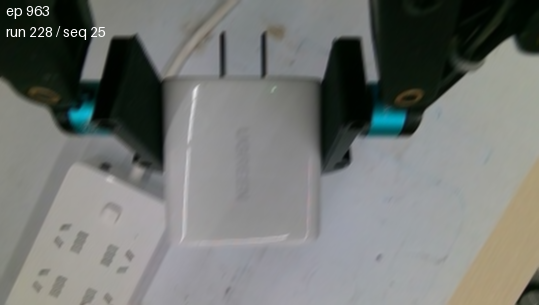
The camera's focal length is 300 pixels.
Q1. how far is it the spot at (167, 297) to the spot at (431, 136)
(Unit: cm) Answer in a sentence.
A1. distance from the spot at (167, 297) to the spot at (431, 136) is roughly 29.1 centimeters

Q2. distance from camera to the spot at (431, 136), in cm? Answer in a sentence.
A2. Measured from the camera, the spot at (431, 136) is 27.7 centimeters away.

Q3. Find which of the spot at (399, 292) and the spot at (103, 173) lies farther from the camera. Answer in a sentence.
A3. In terms of distance to the camera, between the spot at (399, 292) and the spot at (103, 173) the larger belongs to the spot at (399, 292).

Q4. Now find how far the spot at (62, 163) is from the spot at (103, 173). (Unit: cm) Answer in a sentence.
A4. The actual distance between the spot at (103, 173) and the spot at (62, 163) is close to 5.5 centimeters.

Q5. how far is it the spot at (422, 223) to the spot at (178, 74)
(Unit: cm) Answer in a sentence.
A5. The 3D distance between the spot at (422, 223) and the spot at (178, 74) comes to 26.9 centimeters.

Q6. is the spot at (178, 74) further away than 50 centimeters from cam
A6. no

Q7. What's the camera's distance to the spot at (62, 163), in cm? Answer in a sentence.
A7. Looking through the camera, the spot at (62, 163) is about 25.5 centimeters away.

